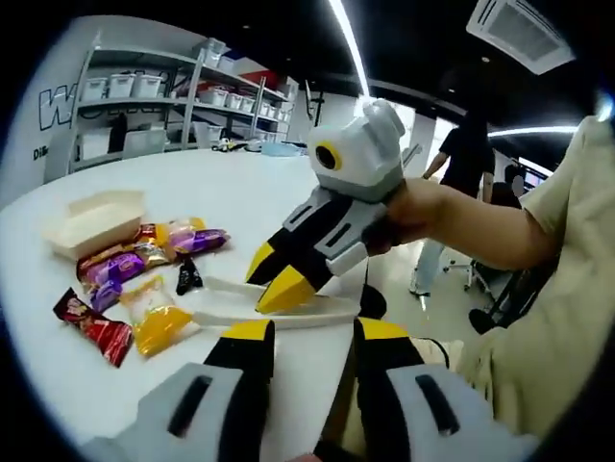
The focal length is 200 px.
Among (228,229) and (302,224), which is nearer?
(302,224)

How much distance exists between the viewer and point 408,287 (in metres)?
1.59

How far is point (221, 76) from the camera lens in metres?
2.11

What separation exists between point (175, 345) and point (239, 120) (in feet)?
12.51

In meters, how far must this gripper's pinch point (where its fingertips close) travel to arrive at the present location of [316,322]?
0.04

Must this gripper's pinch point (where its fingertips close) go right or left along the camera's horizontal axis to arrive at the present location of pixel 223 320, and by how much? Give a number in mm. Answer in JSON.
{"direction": "left", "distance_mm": 66}

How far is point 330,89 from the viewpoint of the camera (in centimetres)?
436.1

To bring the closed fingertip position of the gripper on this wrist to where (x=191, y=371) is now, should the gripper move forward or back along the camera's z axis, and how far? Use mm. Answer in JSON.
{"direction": "back", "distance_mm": 76}

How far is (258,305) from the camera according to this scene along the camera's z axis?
0.499 feet

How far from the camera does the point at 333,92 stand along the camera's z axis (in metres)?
4.44

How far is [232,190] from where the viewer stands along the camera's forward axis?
1.457ft

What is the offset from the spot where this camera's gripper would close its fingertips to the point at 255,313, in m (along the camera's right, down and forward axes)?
(-0.045, 0.018, 0.030)

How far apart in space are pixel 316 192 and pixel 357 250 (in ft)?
0.28

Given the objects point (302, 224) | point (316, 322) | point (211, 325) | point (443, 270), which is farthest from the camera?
point (443, 270)

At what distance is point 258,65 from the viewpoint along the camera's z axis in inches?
119.15

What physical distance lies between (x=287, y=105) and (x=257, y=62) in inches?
50.57

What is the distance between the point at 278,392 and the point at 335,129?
7.47 inches

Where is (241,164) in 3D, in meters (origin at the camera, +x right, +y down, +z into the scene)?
(-0.296, -0.281, 0.788)

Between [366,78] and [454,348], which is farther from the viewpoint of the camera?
[366,78]

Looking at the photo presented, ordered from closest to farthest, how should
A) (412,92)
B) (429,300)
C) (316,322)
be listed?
(316,322) → (429,300) → (412,92)

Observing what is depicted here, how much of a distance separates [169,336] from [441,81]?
4.59 m

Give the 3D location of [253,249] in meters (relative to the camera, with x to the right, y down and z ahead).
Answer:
(-0.072, 0.023, 0.243)

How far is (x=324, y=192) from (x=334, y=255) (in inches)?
3.12

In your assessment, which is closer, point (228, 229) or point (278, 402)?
point (278, 402)

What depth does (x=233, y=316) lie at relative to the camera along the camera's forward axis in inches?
5.61

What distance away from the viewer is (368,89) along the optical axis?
13.305ft

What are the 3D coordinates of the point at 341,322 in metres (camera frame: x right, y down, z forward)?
(0.026, 0.081, 0.166)
